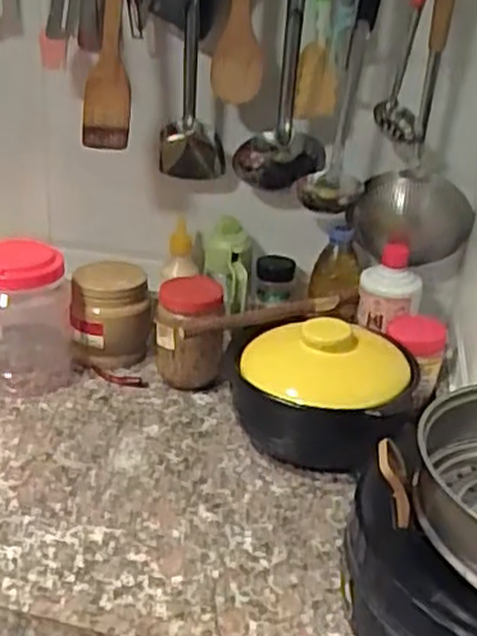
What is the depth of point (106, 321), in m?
1.008
